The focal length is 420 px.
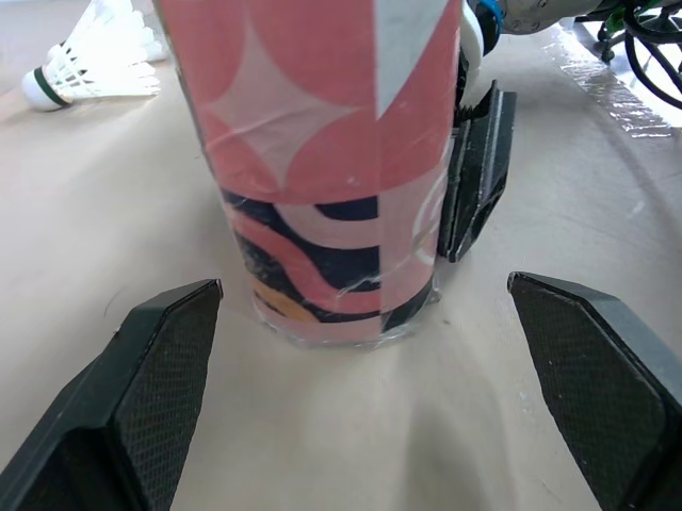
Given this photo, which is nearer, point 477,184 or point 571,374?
point 571,374

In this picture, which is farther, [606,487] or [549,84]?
[549,84]

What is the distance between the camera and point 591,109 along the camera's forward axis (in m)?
0.227

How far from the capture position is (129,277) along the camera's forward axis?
0.514 feet

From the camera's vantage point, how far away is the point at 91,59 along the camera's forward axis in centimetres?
26.3

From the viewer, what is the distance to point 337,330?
0.117m

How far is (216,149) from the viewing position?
8.6 centimetres

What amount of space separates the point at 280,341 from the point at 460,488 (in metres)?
0.065

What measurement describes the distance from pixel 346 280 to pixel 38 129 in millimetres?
266

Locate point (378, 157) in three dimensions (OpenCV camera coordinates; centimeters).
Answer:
(0.7, -1.9, 8.2)

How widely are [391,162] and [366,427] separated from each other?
0.071 meters

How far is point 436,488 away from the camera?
0.101 m

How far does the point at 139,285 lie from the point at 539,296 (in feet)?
0.437

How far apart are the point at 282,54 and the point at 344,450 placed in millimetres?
93

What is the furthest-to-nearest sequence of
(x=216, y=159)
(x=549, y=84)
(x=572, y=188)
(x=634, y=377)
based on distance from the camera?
(x=549, y=84) > (x=572, y=188) > (x=216, y=159) > (x=634, y=377)

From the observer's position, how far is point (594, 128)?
212 mm

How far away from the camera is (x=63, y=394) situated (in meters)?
0.060

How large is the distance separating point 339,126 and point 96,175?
0.190 m

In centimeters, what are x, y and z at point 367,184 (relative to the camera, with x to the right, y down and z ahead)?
(0.5, -1.4, 8.5)

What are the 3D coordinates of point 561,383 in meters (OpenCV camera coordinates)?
(0.043, 0.025, 0.081)

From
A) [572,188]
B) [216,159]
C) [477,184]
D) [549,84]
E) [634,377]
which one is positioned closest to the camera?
[634,377]

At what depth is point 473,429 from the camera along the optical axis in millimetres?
110

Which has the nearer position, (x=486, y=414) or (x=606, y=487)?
(x=606, y=487)
